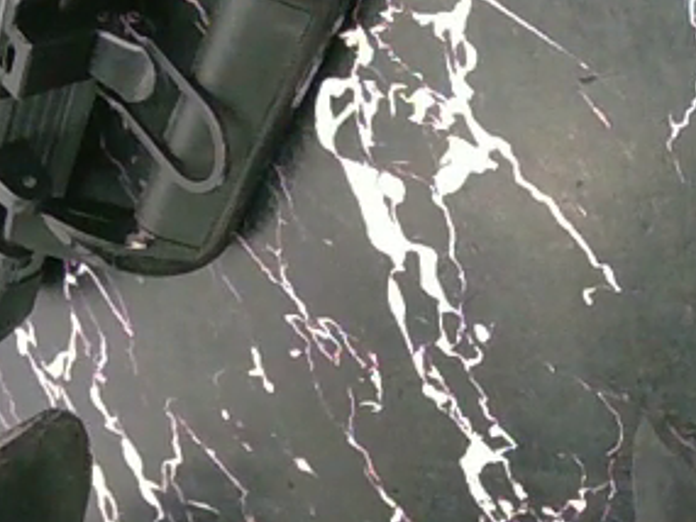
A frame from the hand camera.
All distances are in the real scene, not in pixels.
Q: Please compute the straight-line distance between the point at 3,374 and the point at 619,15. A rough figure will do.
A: about 33 cm
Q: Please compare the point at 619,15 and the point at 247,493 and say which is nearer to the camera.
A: the point at 619,15
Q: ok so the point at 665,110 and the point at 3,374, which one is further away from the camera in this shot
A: the point at 3,374
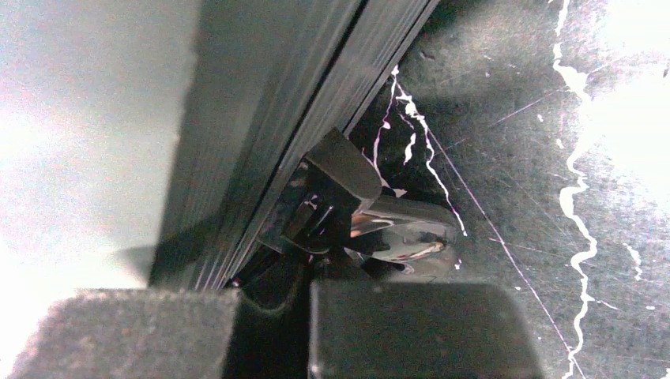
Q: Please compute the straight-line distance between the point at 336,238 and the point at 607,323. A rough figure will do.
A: about 10 cm
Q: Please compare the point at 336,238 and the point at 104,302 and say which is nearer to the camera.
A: the point at 104,302
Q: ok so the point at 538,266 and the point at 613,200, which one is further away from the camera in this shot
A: the point at 538,266
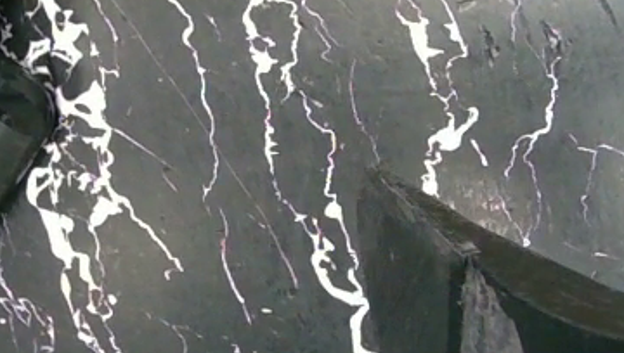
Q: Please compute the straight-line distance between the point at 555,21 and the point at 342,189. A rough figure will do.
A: about 10 cm
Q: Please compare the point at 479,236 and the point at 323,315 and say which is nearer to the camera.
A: the point at 479,236
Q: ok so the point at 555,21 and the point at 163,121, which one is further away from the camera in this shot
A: the point at 163,121
